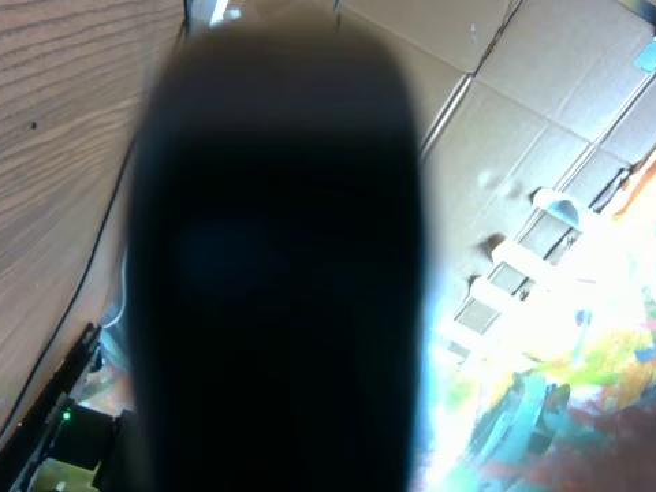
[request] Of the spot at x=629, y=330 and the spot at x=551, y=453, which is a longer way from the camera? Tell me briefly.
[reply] I'd go with the spot at x=551, y=453.
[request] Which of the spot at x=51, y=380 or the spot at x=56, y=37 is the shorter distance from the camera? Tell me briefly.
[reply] It's the spot at x=56, y=37.
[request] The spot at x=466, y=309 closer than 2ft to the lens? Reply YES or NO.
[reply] NO
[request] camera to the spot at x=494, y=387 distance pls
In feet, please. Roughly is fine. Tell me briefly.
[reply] It's 4ft away.
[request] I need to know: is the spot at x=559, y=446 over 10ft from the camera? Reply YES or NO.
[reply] NO
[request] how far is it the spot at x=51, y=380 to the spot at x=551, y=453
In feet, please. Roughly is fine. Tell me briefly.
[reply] About 5ft apart.
